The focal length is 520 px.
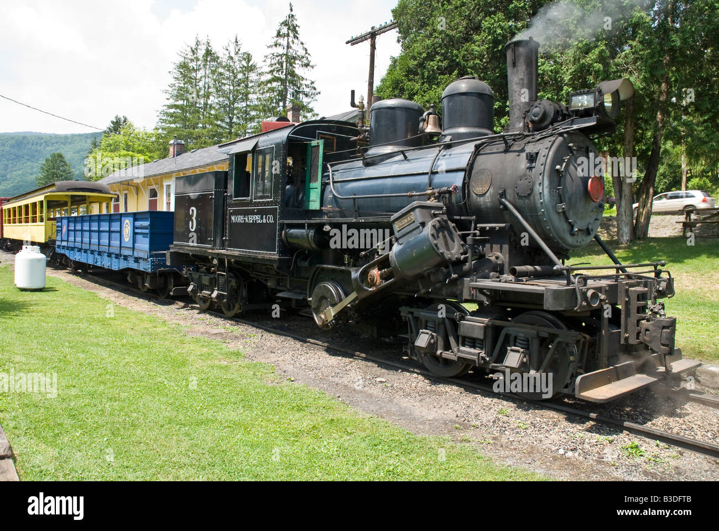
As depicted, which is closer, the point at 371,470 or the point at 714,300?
the point at 371,470

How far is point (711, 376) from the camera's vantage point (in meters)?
7.02

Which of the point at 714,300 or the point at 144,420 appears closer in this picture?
the point at 144,420

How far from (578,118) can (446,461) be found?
4328 millimetres

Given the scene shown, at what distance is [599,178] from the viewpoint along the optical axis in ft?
21.3

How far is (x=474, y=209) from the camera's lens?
6.51 metres

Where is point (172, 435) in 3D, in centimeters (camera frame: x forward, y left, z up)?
(458, 164, -150)

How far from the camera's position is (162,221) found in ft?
43.4

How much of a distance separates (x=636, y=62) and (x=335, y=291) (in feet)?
47.1

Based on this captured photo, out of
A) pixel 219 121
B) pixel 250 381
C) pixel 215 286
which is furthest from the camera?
pixel 219 121

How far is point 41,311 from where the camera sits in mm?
10461

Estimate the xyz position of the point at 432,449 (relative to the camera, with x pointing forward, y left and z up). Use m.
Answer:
(4.55, -0.64, -1.61)

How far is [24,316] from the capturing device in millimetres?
9734

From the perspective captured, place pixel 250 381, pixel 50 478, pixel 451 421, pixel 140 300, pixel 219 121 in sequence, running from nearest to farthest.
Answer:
pixel 50 478 → pixel 451 421 → pixel 250 381 → pixel 140 300 → pixel 219 121

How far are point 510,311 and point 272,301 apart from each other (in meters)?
6.36

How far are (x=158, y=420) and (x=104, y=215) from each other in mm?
12896

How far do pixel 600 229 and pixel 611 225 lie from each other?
0.49 m

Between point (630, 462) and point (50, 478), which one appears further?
point (630, 462)

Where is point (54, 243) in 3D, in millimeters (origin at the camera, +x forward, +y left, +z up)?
(22016, 12907, 924)

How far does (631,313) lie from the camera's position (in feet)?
18.4

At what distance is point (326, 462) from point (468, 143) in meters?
4.64

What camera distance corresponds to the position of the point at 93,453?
4.11 m

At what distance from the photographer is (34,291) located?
13391 mm
